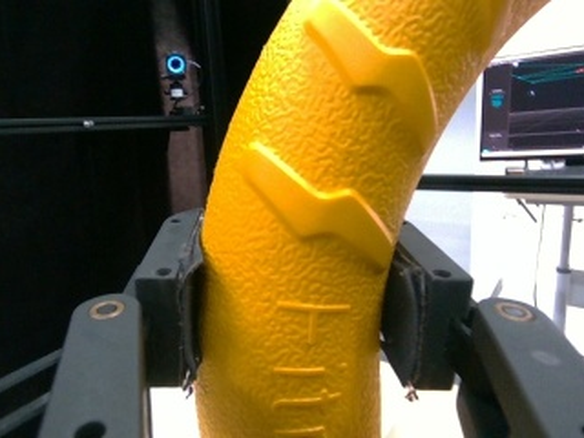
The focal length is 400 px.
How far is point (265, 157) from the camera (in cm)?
6.9
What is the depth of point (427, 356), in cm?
7.4
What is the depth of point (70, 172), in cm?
120.8
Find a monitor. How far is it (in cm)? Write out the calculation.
Location: (559, 101)
Opposite edges: (559, 53), (559, 159)
Apparent size = 159 - 53 = 106 px
Physical size: about 33.3 cm
Depth = focal length * physical size / apparent size = 400 * 33.3 / 106 = 125.7 cm
